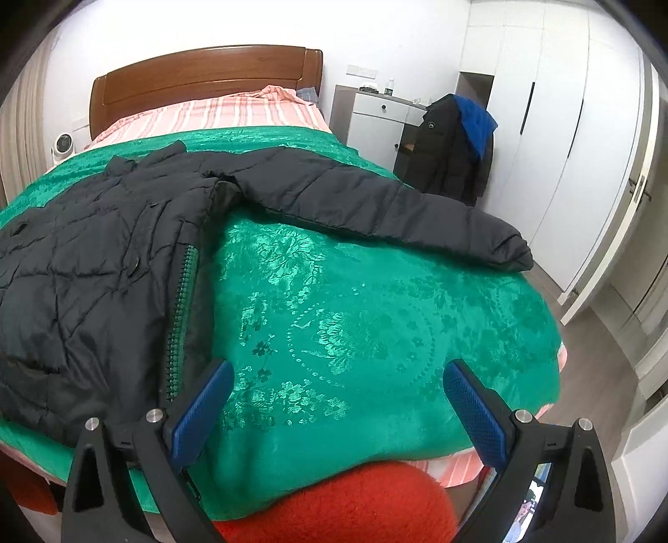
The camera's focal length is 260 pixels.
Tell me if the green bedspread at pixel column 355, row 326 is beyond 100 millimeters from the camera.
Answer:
Yep.
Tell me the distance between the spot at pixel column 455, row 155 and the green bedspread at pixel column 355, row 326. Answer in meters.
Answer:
1.895 meters.
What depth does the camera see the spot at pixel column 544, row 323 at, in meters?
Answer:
0.259 meters.
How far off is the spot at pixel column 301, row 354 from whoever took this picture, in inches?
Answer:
7.1 inches.
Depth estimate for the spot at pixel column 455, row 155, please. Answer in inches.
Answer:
62.2 inches.
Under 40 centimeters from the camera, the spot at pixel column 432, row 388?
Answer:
Yep.
